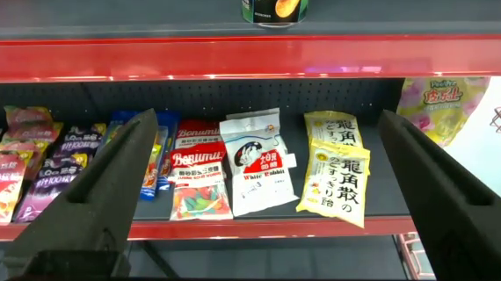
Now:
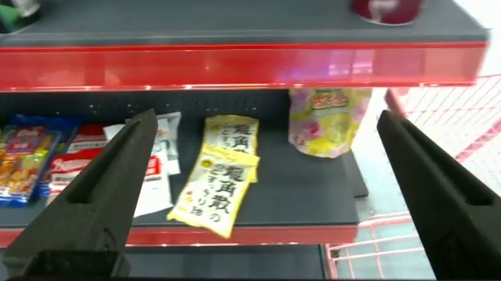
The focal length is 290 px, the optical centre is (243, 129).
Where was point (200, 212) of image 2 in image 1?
[331, 203]
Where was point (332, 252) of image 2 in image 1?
[407, 246]
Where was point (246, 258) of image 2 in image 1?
[326, 252]
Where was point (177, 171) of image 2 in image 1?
[295, 165]
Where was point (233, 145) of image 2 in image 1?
[340, 139]
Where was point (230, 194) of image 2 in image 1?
[355, 185]
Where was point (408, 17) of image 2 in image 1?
out of view
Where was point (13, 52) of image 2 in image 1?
[305, 39]
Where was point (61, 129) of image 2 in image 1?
[167, 124]
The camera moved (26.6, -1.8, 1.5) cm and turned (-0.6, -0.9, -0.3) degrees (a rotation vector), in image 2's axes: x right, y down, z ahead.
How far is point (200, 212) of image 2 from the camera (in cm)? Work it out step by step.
In image 1: (331, 203)
Lens distortion: small
Without the rotation = (331, 203) rotated by (0.6, 0.9, 0.3) degrees = (335, 201)
Parallax in x = 335 - 200 = 135 px
Pixels from centre = 335 - 243 = 92 px
Depth = (focal length * move right - pixels from centre * move ahead) / parallax = (290 * 26.6 - 92 * 1.5) / 135 = (7714 - 138) / 135 = 7576 / 135 = 56.1 cm
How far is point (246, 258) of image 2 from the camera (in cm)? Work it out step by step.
In image 1: (326, 252)
Lens distortion: small
Without the rotation = (326, 252) rotated by (0.6, 0.9, 0.3) degrees = (330, 249)
Parallax in x = 330 - 246 = 84 px
Pixels from centre = 330 - 243 = 87 px
Depth = (focal length * move right - pixels from centre * move ahead) / parallax = (290 * 26.6 - 87 * 1.5) / 84 = (7714 - 130.5) / 84 = 7583.5 / 84 = 90.3 cm
